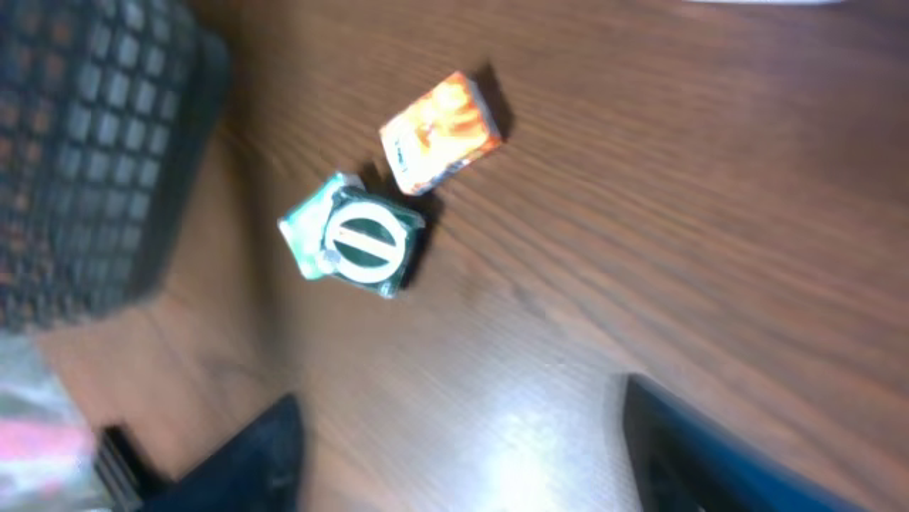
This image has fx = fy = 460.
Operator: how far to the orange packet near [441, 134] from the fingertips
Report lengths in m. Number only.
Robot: 0.233
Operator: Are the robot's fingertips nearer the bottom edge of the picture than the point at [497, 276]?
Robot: yes
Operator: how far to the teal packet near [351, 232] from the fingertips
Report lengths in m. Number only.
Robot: 0.241
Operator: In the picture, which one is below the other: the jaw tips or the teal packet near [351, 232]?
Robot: the jaw tips
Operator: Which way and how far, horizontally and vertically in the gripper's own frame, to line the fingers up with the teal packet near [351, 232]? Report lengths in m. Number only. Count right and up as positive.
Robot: -0.070, -0.048
